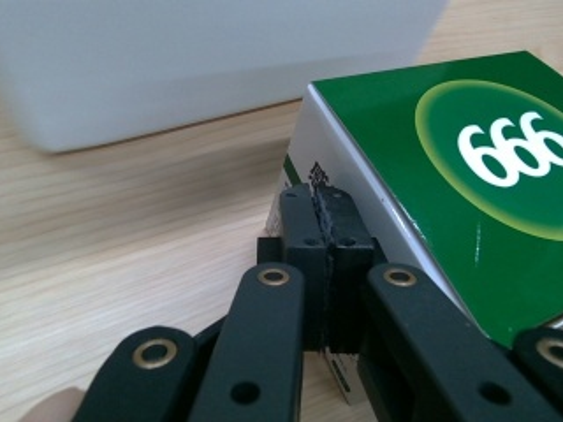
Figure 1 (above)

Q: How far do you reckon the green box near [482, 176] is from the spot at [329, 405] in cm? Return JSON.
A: {"answer_cm": 8.6}
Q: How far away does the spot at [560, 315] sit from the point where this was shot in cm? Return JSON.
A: {"answer_cm": 7.1}
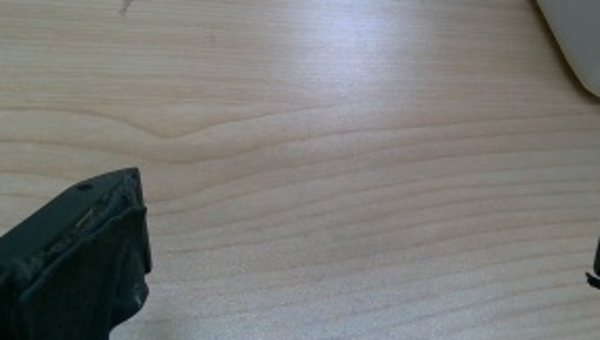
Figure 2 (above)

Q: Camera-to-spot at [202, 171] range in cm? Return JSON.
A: {"answer_cm": 14.0}
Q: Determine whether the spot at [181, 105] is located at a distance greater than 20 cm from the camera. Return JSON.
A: {"answer": false}
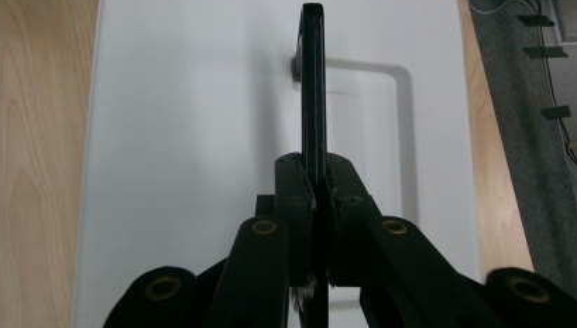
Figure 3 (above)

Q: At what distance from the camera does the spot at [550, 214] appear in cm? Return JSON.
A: {"answer_cm": 116.6}
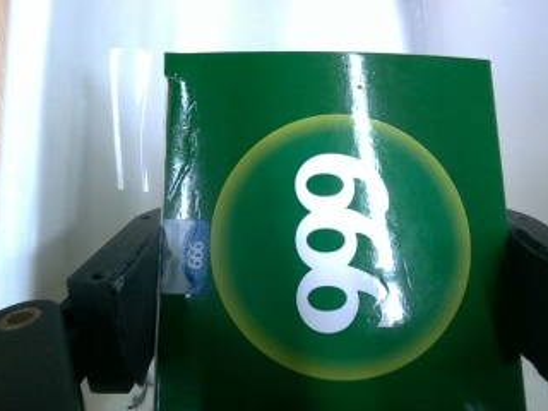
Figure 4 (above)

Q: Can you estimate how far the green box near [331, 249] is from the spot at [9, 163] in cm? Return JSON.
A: {"answer_cm": 19.7}
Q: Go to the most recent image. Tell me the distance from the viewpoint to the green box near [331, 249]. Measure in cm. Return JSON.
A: {"answer_cm": 8.1}
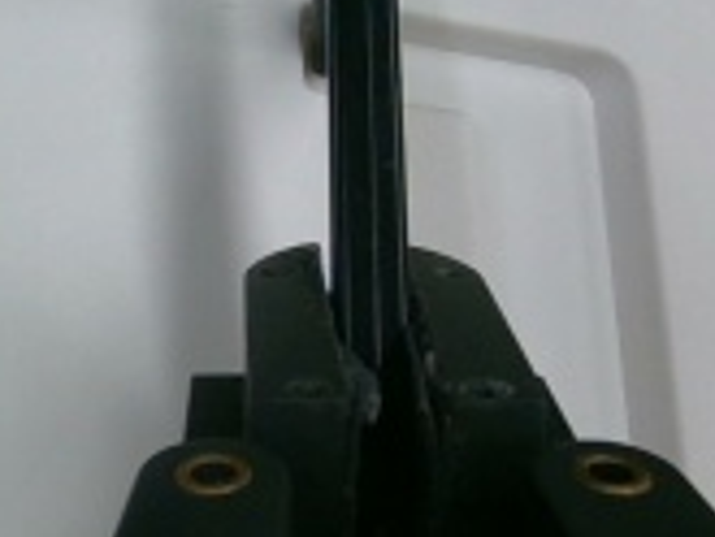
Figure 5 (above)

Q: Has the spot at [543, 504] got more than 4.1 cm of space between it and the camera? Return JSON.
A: {"answer": true}
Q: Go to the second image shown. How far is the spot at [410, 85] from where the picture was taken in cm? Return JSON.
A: {"answer_cm": 17.8}
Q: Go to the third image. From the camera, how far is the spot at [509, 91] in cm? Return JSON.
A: {"answer_cm": 118.8}
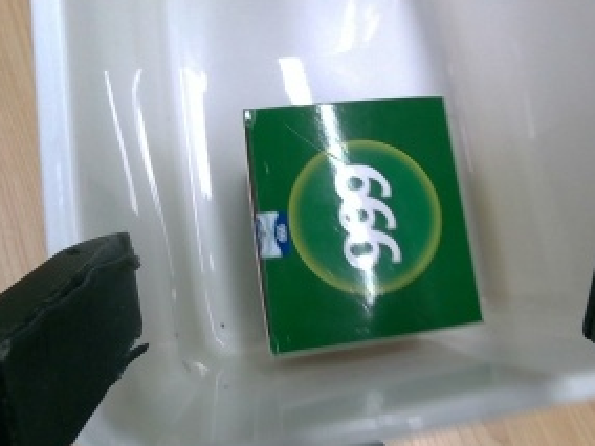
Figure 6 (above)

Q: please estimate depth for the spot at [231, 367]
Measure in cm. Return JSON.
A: {"answer_cm": 22.1}
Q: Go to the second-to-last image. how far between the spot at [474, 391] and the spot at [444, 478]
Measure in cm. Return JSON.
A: {"answer_cm": 0.8}
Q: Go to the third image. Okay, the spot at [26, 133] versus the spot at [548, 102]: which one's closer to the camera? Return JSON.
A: {"answer": "spot at [26, 133]"}
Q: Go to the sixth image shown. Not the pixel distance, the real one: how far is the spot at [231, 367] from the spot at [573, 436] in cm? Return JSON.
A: {"answer_cm": 18.2}
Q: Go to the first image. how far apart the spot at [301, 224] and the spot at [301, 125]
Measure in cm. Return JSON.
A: {"answer_cm": 3.5}
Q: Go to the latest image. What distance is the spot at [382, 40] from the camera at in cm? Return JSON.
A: {"answer_cm": 25.9}
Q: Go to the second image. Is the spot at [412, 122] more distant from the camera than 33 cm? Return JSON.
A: {"answer": false}
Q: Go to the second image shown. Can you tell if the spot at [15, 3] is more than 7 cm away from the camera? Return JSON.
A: {"answer": true}
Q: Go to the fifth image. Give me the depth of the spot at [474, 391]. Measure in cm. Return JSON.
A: {"answer_cm": 8.0}
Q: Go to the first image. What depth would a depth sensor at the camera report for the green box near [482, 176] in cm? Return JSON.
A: {"answer_cm": 8.6}
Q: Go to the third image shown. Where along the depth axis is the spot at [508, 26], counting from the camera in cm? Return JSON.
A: {"answer_cm": 122.3}
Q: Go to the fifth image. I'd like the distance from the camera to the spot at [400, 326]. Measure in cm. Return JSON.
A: {"answer_cm": 9.6}
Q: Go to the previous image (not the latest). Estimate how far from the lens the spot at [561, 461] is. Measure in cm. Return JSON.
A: {"answer_cm": 7.5}
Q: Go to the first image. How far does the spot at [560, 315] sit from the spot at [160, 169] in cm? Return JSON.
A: {"answer_cm": 14.9}
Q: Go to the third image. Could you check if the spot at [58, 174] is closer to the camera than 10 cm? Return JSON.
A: {"answer": false}
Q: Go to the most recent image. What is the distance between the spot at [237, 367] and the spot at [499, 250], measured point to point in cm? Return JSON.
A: {"answer_cm": 15.2}
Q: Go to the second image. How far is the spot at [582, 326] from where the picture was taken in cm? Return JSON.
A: {"answer_cm": 12.1}
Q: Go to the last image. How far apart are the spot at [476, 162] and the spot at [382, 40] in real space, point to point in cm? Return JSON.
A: {"answer_cm": 8.9}
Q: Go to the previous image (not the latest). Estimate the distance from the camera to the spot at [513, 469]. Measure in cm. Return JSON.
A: {"answer_cm": 7.8}
